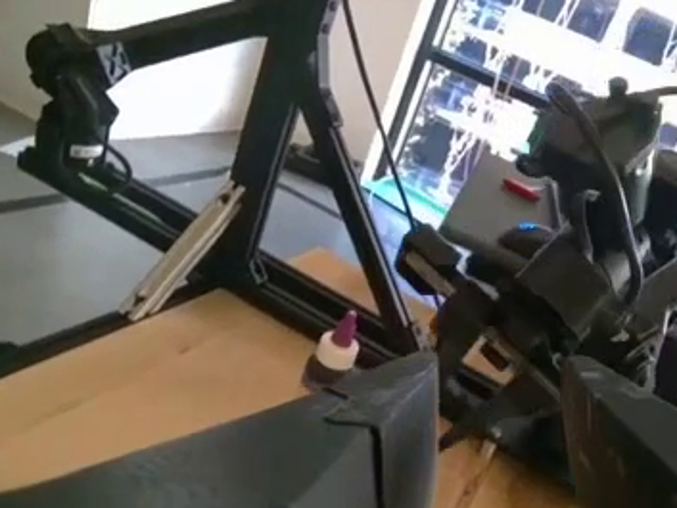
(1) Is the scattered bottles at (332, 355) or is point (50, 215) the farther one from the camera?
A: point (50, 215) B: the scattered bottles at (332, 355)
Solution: A
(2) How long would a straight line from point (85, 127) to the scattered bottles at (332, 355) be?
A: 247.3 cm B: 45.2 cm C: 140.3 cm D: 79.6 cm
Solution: B
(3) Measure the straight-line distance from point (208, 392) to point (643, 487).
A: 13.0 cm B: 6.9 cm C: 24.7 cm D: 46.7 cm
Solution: D
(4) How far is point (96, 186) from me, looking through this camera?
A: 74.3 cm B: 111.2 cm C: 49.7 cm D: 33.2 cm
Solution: A
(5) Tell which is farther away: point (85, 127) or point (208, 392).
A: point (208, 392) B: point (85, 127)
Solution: B
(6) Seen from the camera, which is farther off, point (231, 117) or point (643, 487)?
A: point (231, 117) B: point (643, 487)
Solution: A
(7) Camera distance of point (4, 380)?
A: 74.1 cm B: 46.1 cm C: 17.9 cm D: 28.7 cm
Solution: B
